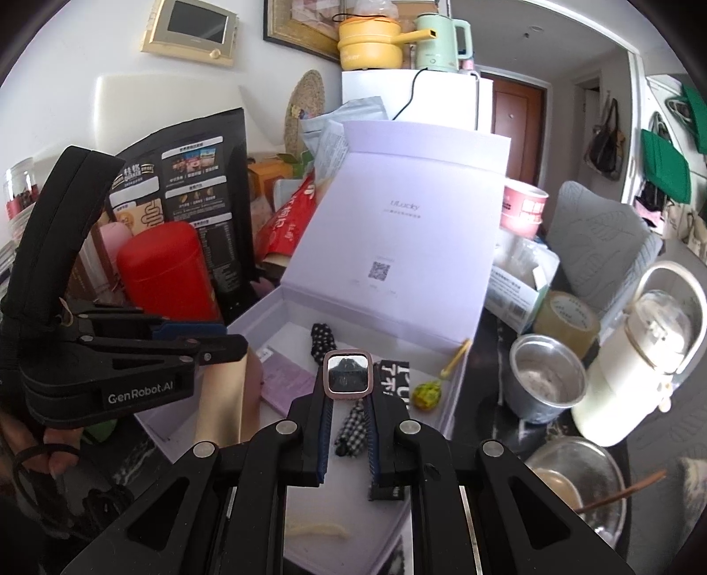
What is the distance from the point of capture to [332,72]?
2.493 ft

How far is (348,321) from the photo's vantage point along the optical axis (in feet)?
0.964

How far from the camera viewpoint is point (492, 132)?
8.810 feet

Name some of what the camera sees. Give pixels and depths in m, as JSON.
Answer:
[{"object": "small yellow-green pick", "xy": [427, 394], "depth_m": 0.228}]

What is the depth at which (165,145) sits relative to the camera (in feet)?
0.816

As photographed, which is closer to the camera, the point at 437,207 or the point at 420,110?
the point at 437,207

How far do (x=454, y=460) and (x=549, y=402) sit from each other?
7.57 inches

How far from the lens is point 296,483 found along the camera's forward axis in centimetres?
6.2

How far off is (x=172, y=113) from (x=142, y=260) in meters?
0.342

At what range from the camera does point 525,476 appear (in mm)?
48

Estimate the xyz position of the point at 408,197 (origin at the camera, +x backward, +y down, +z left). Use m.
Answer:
(-0.303, -0.125, -0.073)

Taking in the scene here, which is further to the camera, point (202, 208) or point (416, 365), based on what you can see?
point (202, 208)

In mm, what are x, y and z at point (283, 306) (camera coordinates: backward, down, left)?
(-328, 5, 79)

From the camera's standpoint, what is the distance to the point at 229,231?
1.056ft

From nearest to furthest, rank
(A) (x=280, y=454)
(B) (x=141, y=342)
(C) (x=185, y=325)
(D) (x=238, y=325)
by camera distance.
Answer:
(A) (x=280, y=454) → (B) (x=141, y=342) → (C) (x=185, y=325) → (D) (x=238, y=325)

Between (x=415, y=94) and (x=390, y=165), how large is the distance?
0.600m

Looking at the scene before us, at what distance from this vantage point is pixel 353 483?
186 millimetres

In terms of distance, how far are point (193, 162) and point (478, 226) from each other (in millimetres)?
352
